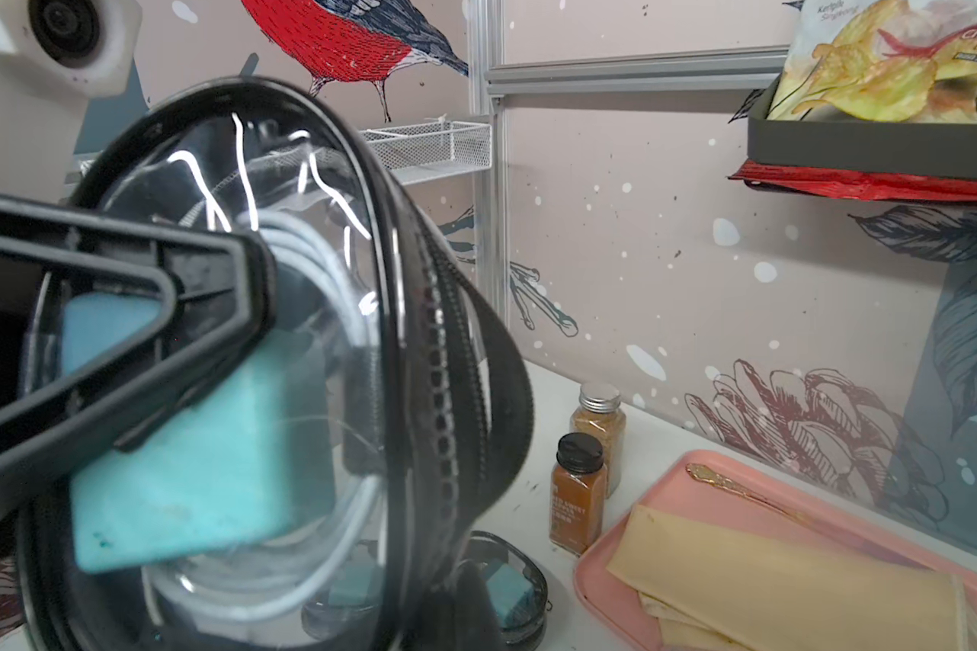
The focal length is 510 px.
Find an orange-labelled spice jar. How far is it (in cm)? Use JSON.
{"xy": [580, 475], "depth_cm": 47.6}
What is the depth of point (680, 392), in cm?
71.0
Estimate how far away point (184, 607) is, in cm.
8.9
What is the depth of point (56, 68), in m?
0.129
